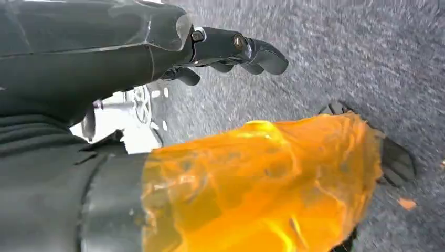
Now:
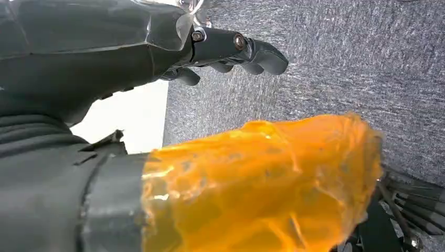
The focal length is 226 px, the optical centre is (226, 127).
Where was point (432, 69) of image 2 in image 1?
out of view
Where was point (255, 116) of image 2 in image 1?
hidden
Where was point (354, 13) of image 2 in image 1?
out of view
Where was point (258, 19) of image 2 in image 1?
out of view
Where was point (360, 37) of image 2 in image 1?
out of view
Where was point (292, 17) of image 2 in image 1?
out of view
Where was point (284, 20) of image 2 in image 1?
out of view
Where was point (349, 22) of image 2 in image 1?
out of view
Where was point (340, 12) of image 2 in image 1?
out of view
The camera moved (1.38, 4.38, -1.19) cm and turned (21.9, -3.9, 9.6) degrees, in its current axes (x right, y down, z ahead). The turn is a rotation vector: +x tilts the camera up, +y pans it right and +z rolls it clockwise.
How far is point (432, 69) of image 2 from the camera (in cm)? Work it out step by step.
In image 1: out of view, so can't triangulate
Depth by eye ≈ 37.9 cm
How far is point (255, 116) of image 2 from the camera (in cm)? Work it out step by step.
In image 1: hidden, so can't triangulate
Depth by eye ≈ 67.6 cm
